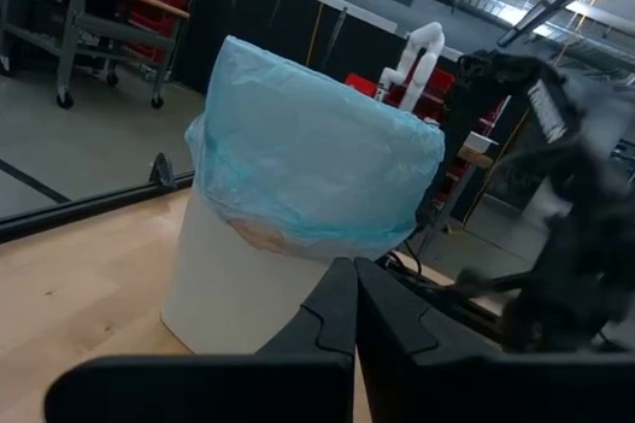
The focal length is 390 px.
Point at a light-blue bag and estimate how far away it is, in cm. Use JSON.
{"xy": [317, 159], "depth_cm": 27.8}
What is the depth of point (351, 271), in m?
0.10
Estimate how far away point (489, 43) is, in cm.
452.9
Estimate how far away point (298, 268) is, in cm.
32.9
